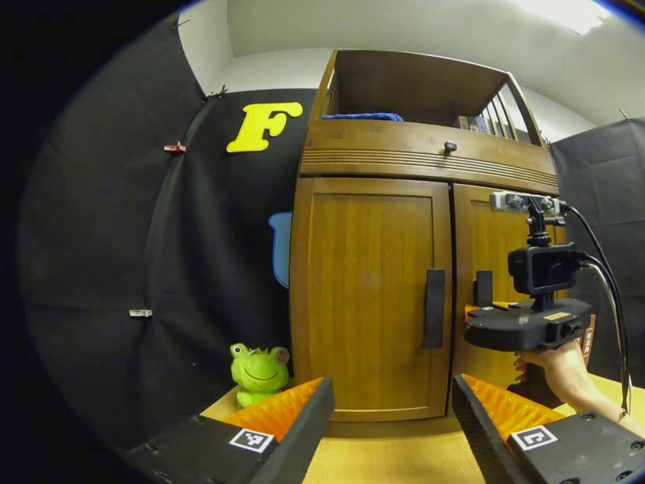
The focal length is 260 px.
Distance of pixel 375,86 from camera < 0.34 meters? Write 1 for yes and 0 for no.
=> 0
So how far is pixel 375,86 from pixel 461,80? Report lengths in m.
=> 0.310 meters
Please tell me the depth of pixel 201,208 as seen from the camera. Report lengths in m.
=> 0.930 meters
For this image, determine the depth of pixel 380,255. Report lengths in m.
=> 0.421 meters
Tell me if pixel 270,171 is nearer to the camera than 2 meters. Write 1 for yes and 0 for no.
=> 1
